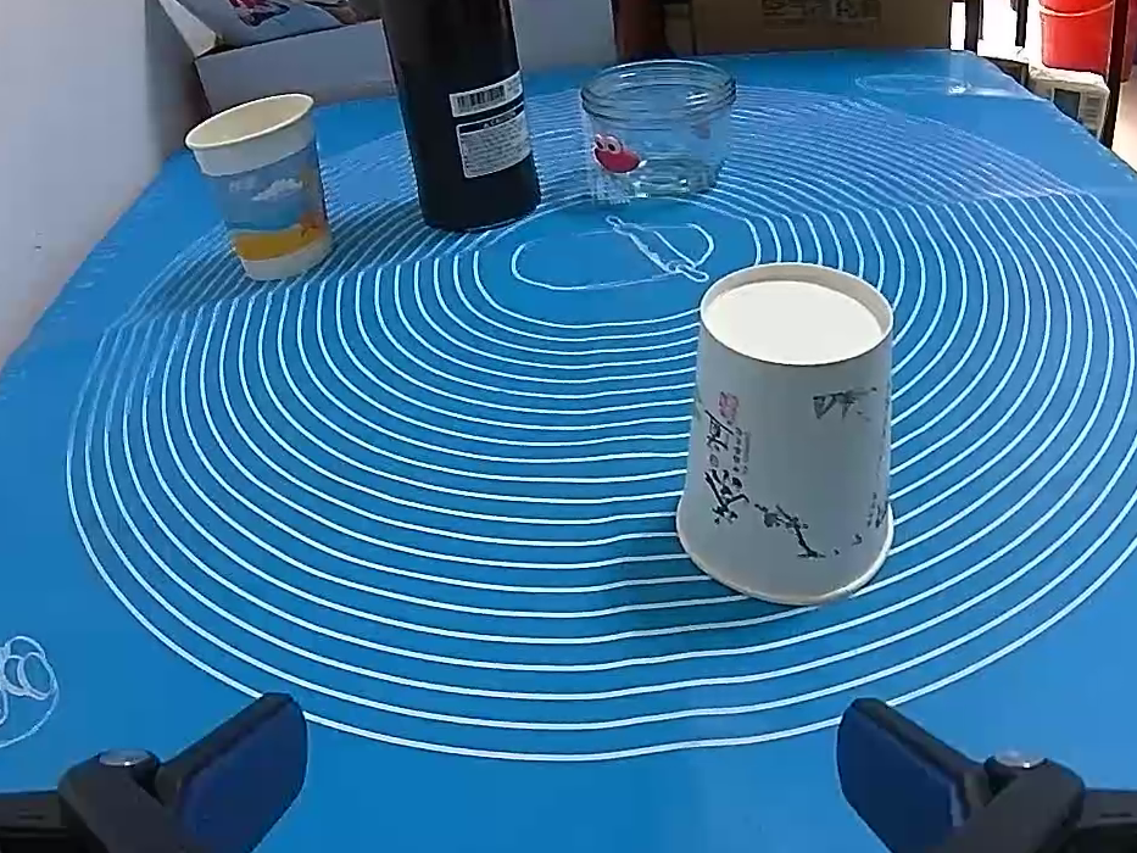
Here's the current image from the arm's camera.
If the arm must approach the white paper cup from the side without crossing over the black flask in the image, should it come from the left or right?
right
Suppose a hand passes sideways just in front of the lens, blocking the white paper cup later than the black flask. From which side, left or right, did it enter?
left
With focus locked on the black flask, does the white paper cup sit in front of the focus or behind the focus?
in front of the focus
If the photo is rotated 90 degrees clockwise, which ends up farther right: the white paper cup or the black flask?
the black flask
